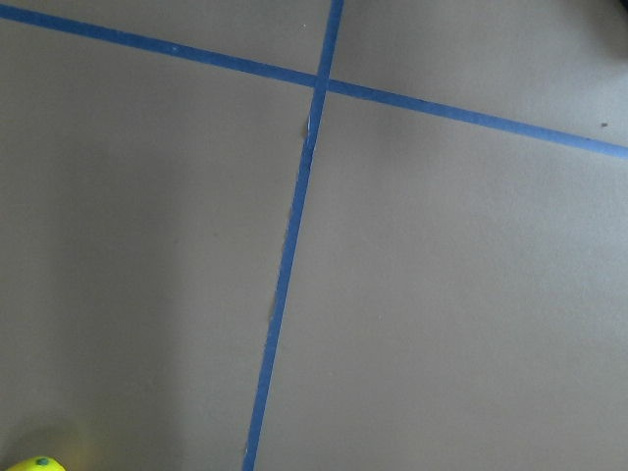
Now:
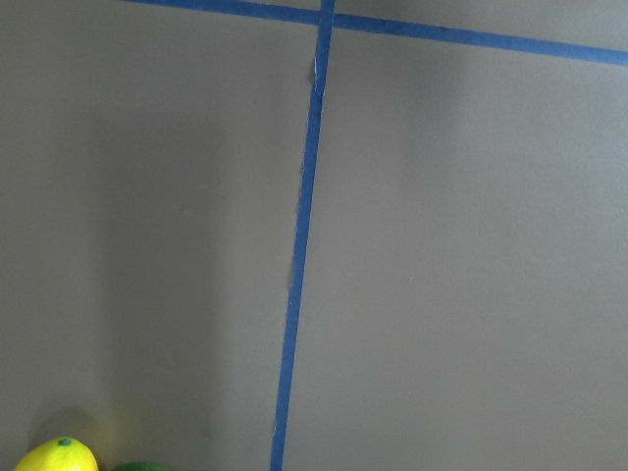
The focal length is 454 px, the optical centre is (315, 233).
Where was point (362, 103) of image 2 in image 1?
[347, 159]
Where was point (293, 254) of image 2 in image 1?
[276, 290]
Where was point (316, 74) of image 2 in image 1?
[309, 130]
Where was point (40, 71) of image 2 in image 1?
[50, 104]
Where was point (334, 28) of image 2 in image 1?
[327, 92]
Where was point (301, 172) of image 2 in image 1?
[289, 216]
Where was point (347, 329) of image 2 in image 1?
[320, 360]
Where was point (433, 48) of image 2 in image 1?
[412, 117]
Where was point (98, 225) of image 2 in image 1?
[93, 252]
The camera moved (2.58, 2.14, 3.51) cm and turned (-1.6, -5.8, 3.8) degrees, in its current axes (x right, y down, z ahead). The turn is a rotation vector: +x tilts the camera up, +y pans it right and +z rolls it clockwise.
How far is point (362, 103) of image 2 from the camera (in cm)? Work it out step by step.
Same point in image 1: (347, 159)
Lens distortion: small
With the camera's turn undone = (347, 159) rotated by (1.6, 5.8, -3.8) degrees = (388, 141)
Disparity in y = 141 - 103 = 38 px
Pixels from centre = 141 - 233 = -92 px
Depth = (focal length × move down - pixels from centre × move ahead) / disparity = (454 × 2.14 - (-92) × 3.51) / 38 = (971.56 - (-322.92)) / 38 = 1294.48 / 38 = 34.1 cm
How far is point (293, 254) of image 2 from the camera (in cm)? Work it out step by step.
Same point in image 1: (276, 290)
Lens distortion: small
With the camera's turn undone = (276, 290) rotated by (1.6, 5.8, -3.8) degrees = (325, 278)
Disparity in x = 325 - 293 = 32 px
Pixels from centre = 325 - 315 = 10 px
Depth = (focal length × move right - pixels from centre × move ahead) / disparity = (454 × 2.58 - 10 × 3.51) / 32 = (1171.32 - 35.1) / 32 = 1136.22 / 32 = 35.5 cm
